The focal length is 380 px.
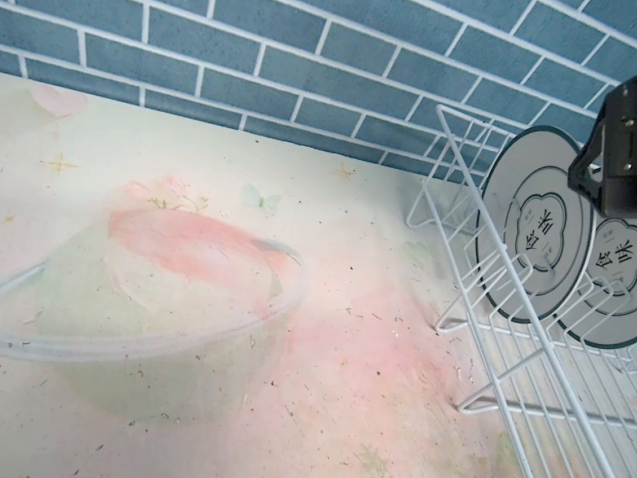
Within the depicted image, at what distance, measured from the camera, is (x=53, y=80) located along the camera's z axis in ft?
1.410

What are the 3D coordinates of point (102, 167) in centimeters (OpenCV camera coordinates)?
(-21.0, -6.3, 35.9)

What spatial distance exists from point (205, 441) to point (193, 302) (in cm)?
10.6

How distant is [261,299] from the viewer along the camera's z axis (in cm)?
33.4

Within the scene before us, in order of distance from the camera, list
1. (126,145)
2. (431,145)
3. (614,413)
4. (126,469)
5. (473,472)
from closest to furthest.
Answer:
(126,469)
(473,472)
(126,145)
(614,413)
(431,145)

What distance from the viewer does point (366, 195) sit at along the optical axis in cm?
50.9

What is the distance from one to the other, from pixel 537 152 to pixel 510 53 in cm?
18.0

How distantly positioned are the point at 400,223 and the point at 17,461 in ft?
1.438

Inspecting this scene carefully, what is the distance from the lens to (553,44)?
0.541 m

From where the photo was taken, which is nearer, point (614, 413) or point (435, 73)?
point (614, 413)

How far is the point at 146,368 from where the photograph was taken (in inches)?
9.96

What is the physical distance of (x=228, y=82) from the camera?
47.9 cm

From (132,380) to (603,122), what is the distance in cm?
32.3

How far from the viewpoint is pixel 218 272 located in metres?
0.334

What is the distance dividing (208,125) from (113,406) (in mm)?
332

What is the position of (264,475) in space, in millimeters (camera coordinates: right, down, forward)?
(-37, 152, 239)

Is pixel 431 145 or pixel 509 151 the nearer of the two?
pixel 509 151

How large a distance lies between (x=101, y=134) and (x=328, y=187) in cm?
25.8

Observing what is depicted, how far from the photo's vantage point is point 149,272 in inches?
12.00

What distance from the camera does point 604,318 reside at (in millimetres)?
435

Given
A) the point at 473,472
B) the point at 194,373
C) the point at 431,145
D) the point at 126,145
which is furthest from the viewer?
the point at 431,145

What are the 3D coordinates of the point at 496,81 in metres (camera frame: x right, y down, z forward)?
(0.227, -0.185, 0.561)

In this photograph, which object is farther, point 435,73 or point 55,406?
point 435,73
